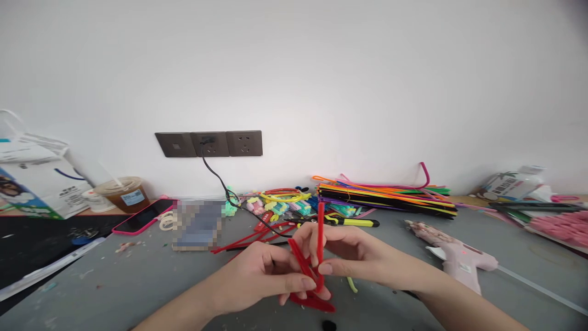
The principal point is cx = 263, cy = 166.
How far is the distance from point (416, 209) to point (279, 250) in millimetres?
377

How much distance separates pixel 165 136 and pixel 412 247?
1.967 feet

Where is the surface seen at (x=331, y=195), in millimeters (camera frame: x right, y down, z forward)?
(155, 88, 325)

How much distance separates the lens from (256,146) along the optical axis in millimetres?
356

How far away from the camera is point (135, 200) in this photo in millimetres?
405

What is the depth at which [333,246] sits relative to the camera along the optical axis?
0.201m

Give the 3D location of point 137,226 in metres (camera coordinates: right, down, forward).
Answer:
(-0.382, 0.243, 0.437)

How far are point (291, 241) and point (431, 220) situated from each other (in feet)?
1.251

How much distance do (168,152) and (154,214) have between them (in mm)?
293

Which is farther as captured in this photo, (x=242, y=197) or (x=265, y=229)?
(x=242, y=197)

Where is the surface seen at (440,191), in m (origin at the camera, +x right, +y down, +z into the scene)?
(0.456, 0.084, 0.368)

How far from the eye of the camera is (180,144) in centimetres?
35.9

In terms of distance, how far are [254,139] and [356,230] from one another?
0.941ft

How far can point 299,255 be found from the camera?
0.165 meters

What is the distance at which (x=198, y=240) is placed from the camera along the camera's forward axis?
0.975ft

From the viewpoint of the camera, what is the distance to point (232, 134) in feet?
1.104

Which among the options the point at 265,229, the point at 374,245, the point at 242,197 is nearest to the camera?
the point at 374,245

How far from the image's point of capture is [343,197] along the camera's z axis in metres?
0.327

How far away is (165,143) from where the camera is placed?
353mm

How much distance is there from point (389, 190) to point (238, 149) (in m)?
0.427

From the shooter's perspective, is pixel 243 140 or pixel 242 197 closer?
pixel 243 140

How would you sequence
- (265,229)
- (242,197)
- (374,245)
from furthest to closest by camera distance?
1. (242,197)
2. (265,229)
3. (374,245)
